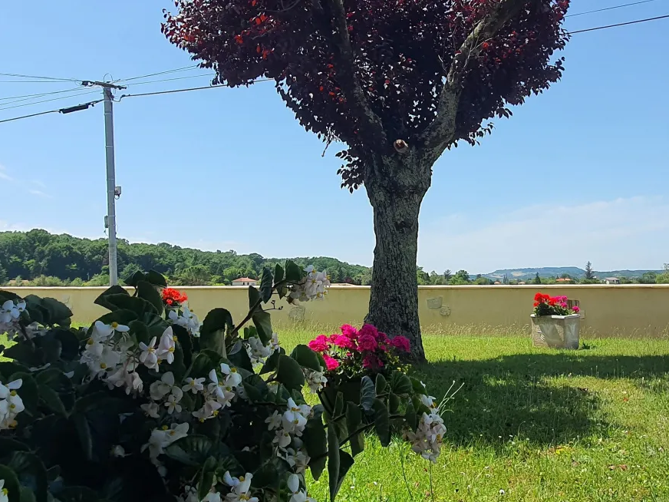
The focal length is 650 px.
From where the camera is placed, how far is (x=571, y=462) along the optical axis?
346 centimetres

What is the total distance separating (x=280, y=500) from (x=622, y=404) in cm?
431

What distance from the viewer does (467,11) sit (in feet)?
26.3

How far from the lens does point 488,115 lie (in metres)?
8.58

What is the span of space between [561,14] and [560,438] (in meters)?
6.47

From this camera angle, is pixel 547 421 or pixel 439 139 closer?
pixel 547 421

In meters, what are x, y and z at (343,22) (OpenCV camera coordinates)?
(0.13, -2.66, 7.44)

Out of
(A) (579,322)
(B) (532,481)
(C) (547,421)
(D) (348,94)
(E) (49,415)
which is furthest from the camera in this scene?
(A) (579,322)

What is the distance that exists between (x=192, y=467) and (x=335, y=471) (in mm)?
284

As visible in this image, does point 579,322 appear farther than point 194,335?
Yes

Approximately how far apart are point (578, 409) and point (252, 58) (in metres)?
5.65

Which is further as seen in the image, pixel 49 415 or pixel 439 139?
pixel 439 139

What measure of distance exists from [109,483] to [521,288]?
11.3 meters

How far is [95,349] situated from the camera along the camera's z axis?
1200 mm

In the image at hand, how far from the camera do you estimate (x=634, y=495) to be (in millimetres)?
2933

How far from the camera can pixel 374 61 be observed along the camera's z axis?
851cm

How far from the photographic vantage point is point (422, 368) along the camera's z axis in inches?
269

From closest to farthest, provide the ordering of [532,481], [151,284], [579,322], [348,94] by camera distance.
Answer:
[151,284]
[532,481]
[348,94]
[579,322]

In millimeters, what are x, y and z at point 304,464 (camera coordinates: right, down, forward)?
(-53, 421, 1314)

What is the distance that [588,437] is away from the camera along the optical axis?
12.8 ft

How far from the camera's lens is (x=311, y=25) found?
7.74 metres

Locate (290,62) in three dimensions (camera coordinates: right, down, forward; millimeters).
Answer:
(-499, -2294, 7832)

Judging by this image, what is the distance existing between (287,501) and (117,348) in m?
0.41
